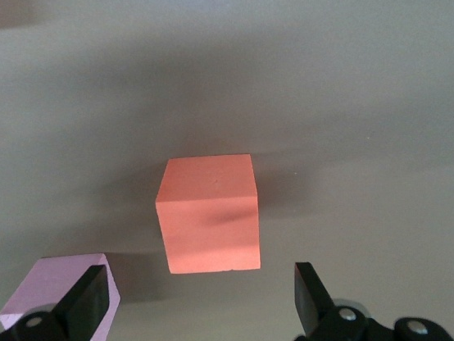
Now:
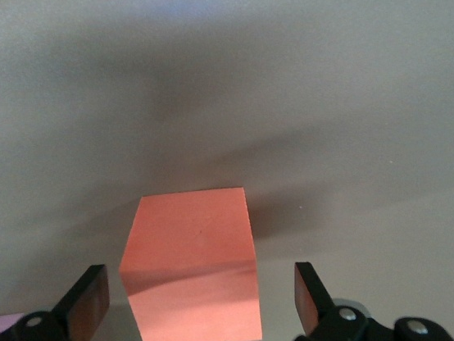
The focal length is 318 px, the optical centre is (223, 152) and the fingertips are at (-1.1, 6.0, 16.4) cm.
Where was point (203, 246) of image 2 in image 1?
[218, 188]
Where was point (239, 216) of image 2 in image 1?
[246, 172]
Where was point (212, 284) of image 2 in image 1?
[224, 216]
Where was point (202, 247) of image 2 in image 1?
[217, 189]
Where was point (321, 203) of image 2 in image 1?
[313, 172]
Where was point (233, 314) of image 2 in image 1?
[239, 245]
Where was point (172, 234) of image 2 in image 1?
[194, 182]
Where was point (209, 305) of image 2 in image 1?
[221, 236]
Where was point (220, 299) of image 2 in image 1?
[229, 231]
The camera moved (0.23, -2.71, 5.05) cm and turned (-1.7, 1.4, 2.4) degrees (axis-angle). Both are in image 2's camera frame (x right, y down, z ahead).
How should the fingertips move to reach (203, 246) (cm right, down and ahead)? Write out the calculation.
In image 1: (218, 188)
Lens distortion: small
Corrected for the turn = (218, 188) rotated by (1.7, -1.4, -2.4) degrees = (212, 179)
Shift in y = 179 - 246 = -67 px
Pixels from centre = 179 - 152 = 27 px
Depth = (focal length * move down - pixels from centre * move ahead) / shift = (318 * (-2.71) - 27 * 5.05) / (-67) = (-861.78 - 136.35) / (-67) = -998.13 / (-67) = 14.9 cm
Right of the camera = (x - centre x) * depth / focal length = (203 - 223) * 14.9 / 318 = -0.9 cm
Down from the camera = (y - centre y) * depth / focal length = (246 - 152) * 14.9 / 318 = 4.4 cm
From the fingertips = (right, down, depth) - fingertips = (-0.9, 4.4, 14.9) - (-1.1, 6.0, 16.4) = (0.2, -1.6, -1.5) cm
Between the fingers? maybe
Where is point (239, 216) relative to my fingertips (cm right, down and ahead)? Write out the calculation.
In image 1: (246, 172)
Lens distortion: small
Corrected for the turn = (246, 172) rotated by (1.7, -1.4, -2.4) degrees = (239, 162)
Shift in y = 162 - 216 = -54 px
Pixels from centre = 162 - 152 = 10 px
Depth = (focal length * move down - pixels from centre * move ahead) / shift = (318 * (-2.71) - 10 * 5.05) / (-54) = (-861.78 - 50.5) / (-54) = -912.28 / (-54) = 16.9 cm
Right of the camera = (x - centre x) * depth / focal length = (239 - 223) * 16.9 / 318 = 0.9 cm
Down from the camera = (y - centre y) * depth / focal length = (216 - 152) * 16.9 / 318 = 3.4 cm
From the fingertips = (right, down, depth) - fingertips = (0.9, 3.4, 16.9) - (-1.1, 6.0, 16.4) = (2.0, -2.6, 0.5) cm
Between the fingers? no
